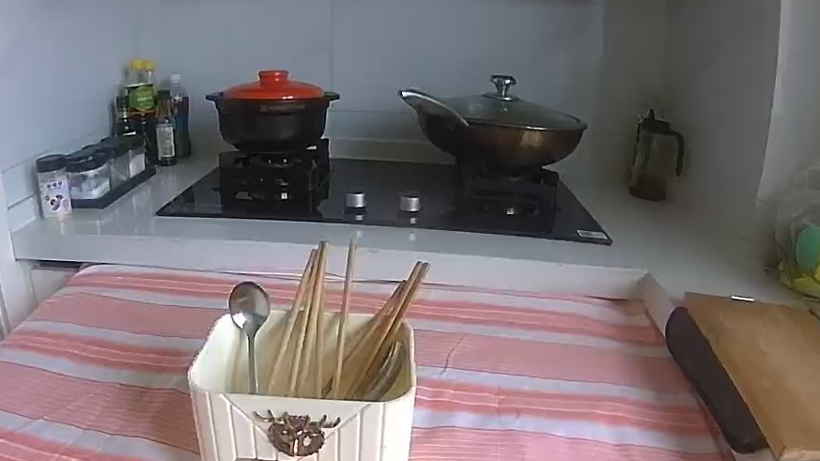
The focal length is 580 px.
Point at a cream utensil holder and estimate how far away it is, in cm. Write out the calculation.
Location: (280, 458)
Edges: (194, 416), (412, 426)
Size in pixels = √((412 − 194)² + (426 − 416)²) = 218 px
Physical size ≈ 15.7 cm
Distance from the camera = focal length × physical size / size in pixels = 580 × 15.7 / 218 = 41.8 cm
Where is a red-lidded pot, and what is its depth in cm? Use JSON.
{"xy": [270, 115], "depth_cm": 98.4}
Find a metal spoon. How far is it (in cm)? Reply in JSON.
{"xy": [249, 305], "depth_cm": 48.2}
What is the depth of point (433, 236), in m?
0.86
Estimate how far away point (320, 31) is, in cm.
121.8
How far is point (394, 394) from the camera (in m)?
0.45
